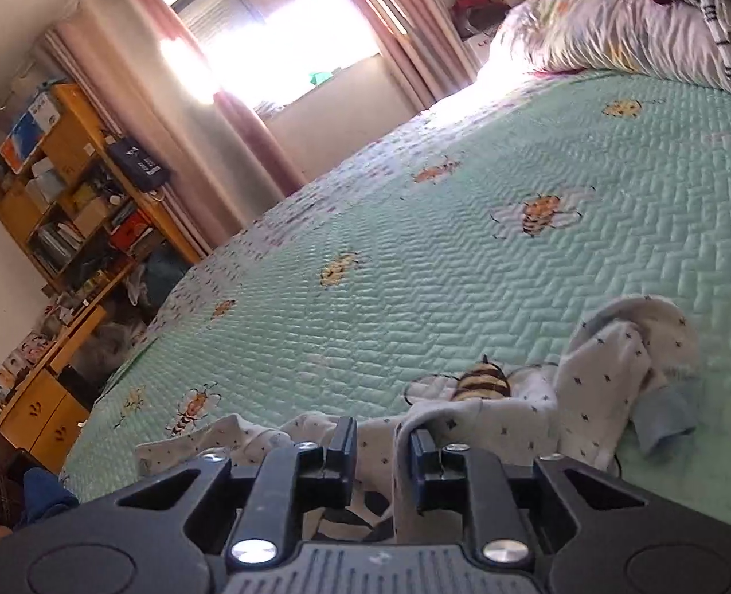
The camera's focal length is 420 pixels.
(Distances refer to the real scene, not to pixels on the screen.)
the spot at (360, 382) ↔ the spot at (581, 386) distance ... 24 cm
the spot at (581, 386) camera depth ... 23 cm
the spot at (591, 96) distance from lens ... 72 cm
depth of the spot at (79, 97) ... 202 cm
